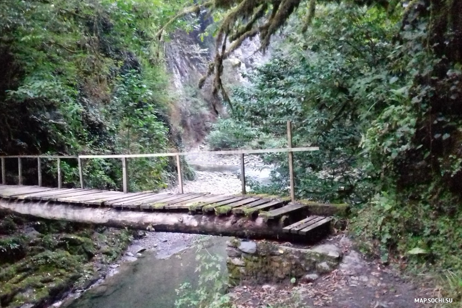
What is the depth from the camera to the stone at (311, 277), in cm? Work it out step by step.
Edges: (301, 279), (318, 276)
Physical size parallel to the image plane ≈ 21.0 cm
Size in the image = √((318 - 301)² + (279 - 276)²) = 17 px
Focal length ≈ 360 px
Distance from the camera = focal length · physical size / size in the image = 360 · 21.0 / 17 = 444.7 cm
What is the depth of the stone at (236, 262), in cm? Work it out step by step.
Edges: (226, 259), (244, 263)
Physical size parallel to the image plane ≈ 26.4 cm
Size in the image = √((244 - 226)² + (263 - 259)²) = 18 px
Distance from the camera = focal length · physical size / size in the image = 360 · 26.4 / 18 = 528.0 cm
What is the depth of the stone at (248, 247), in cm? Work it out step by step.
Edges: (237, 247), (256, 247)
Physical size parallel to the image plane ≈ 26.1 cm
Size in the image = 256 - 237 = 19 px
Distance from the camera = focal length · physical size / size in the image = 360 · 26.1 / 19 = 494.5 cm
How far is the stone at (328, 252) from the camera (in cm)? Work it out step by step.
Edges: (315, 246), (340, 256)
Physical size parallel to the image plane ≈ 32.1 cm
Size in the image = √((340 - 315)² + (256 - 246)²) = 27 px
Distance from the camera = focal length · physical size / size in the image = 360 · 32.1 / 27 = 428.0 cm
